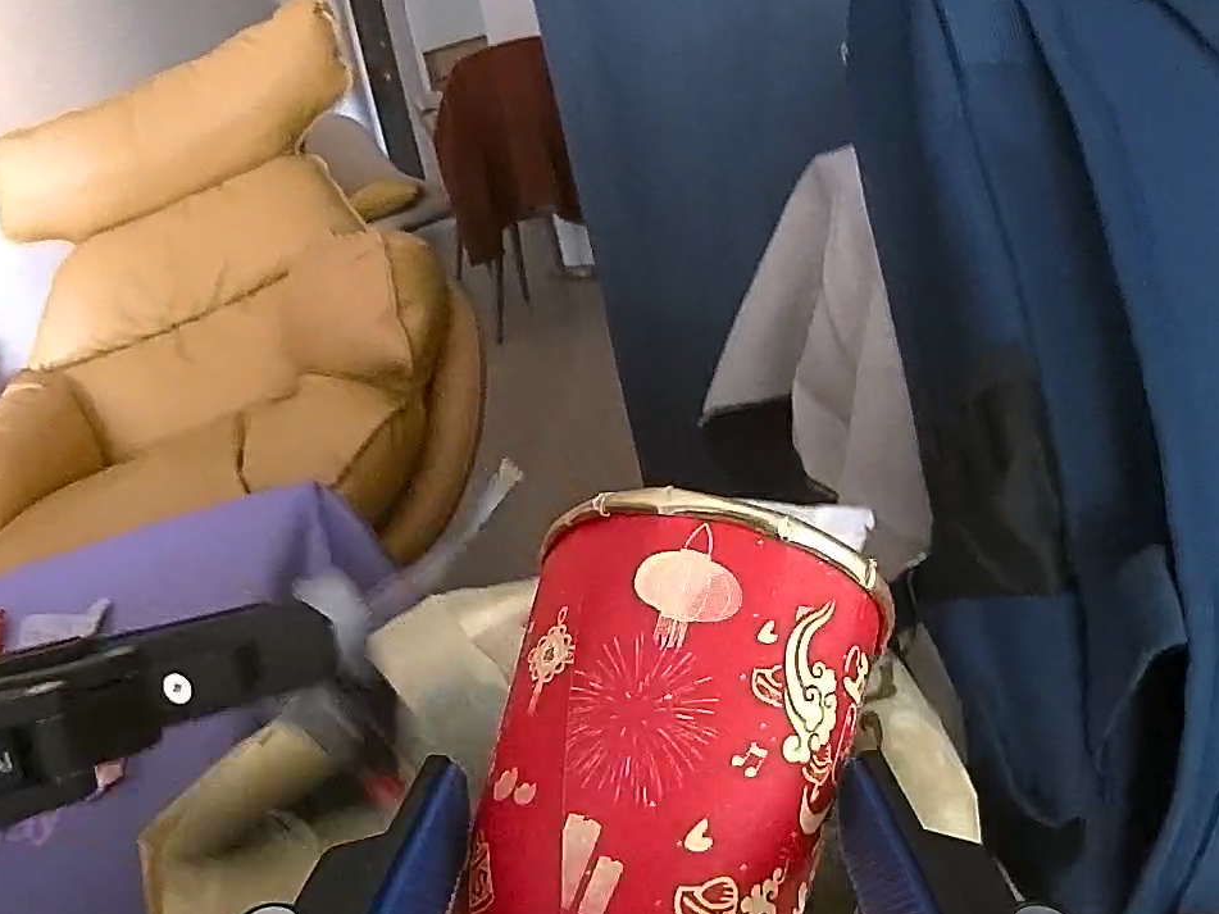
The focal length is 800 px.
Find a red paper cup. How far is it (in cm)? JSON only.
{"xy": [704, 640], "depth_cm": 10.4}
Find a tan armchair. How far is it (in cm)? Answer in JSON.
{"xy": [227, 339], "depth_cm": 96.8}
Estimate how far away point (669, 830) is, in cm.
9.8
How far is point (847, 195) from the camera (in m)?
0.350
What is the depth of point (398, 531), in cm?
71.4
